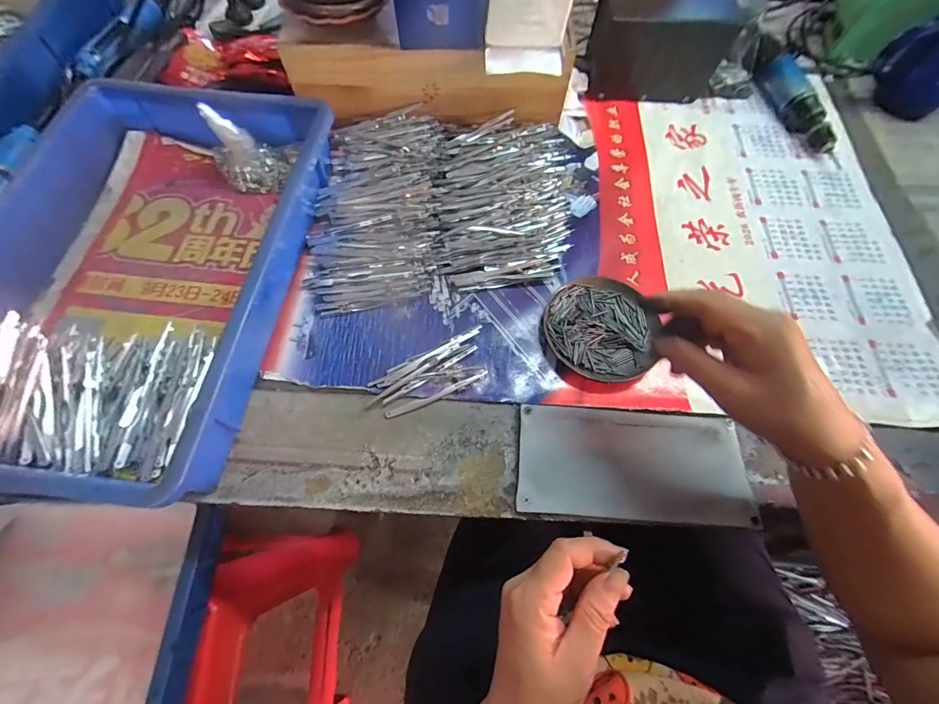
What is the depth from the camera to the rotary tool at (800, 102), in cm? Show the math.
Edge pixels: (769, 58), (828, 154)
Physical span across the view ≈ 14.8 cm
Apparent span = √((828 − 769)² + (154 − 58)²) = 113 px
Focal length ≈ 400 px
Depth = focal length × physical span / apparent span = 400 × 14.8 / 113 = 52.4 cm
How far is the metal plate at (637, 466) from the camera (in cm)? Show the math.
Edge pixels: (517, 462), (749, 479)
Physical span across the view ≈ 20.5 cm
Apparent span = √((749 − 517)² + (479 − 462)²) = 233 px
Depth = focal length × physical span / apparent span = 400 × 20.5 / 233 = 35.2 cm
